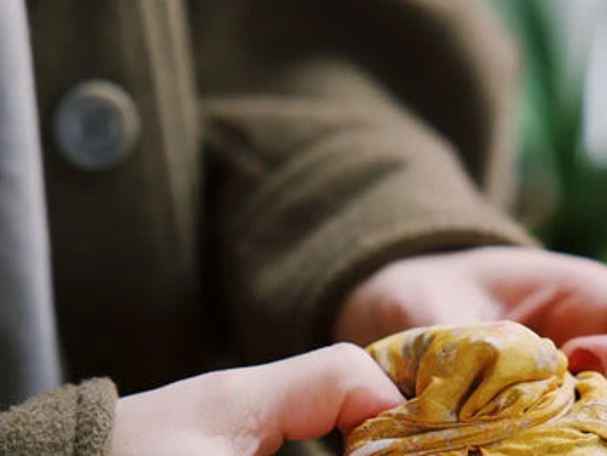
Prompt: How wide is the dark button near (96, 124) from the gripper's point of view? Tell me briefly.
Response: 1.0 in, roughly.

